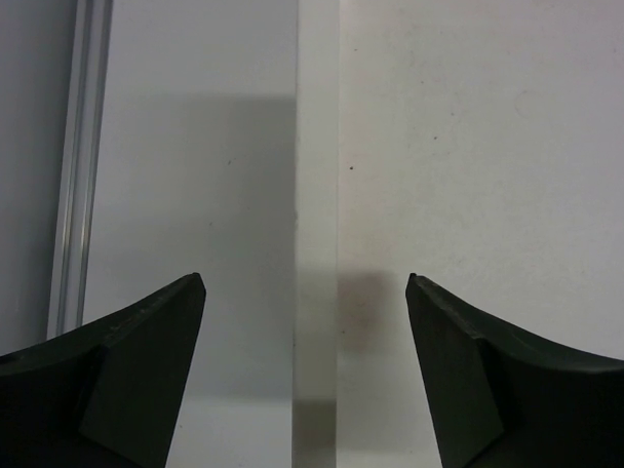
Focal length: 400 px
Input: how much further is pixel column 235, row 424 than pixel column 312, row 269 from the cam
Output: 26.8 centimeters.
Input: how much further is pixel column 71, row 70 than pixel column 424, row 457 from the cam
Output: 32.7 centimeters.
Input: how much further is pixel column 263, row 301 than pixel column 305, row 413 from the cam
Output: 27.7 centimeters.
